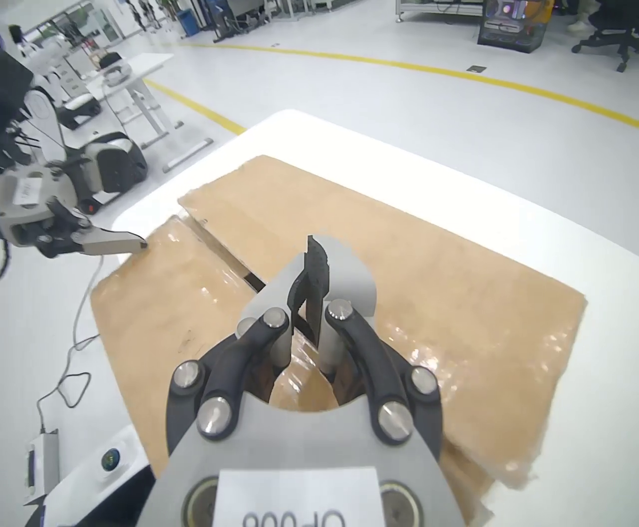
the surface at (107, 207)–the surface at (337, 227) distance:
226.0 centimeters.
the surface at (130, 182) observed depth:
29.0 centimeters.
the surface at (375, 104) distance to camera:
177.8 centimeters.
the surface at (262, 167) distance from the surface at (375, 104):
192.5 centimeters.
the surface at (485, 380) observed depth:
11.2 centimeters.
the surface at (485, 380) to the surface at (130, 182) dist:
38.9 centimeters.
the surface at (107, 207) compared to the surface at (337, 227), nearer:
The surface at (337, 227).
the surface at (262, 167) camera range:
26.8 centimeters.
